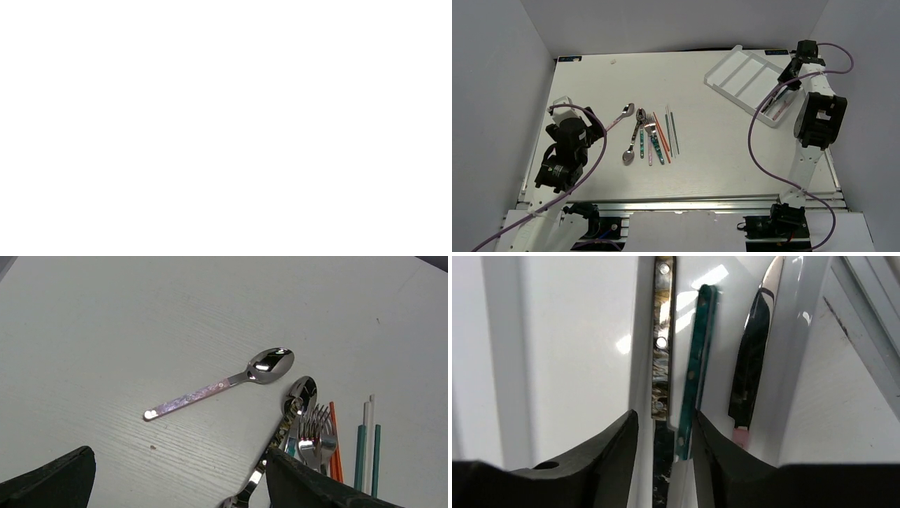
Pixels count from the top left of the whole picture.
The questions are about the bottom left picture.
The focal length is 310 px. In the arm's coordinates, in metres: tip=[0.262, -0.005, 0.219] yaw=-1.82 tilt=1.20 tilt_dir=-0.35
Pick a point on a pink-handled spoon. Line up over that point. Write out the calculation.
Pink-handled spoon: pixel (219, 385)
Going straight down, the gripper lands at: (142, 489)
Offset right in the image ≈ 0.090 m
Offset up in the image ≈ 0.129 m
Image right, in the arm's axes = (cos(yaw), sin(yaw)) = (cos(-1.82), sin(-1.82)) = (-0.247, -0.969)
Image up, in the arm's axes = (-sin(yaw), cos(yaw)) = (0.969, -0.247)
Move = offset right × image right + offset up × image up = 0.090 × (-0.247, -0.969) + 0.129 × (0.969, -0.247) = (0.103, -0.119) m
Goal = tip + move = (0.262, -0.005) + (0.103, -0.119) = (0.365, -0.124) m
Length of the move = √(0.103² + (-0.119)²) = 0.157 m
Already lined up (within 0.02 m)? 0.157 ≥ 0.02, so no
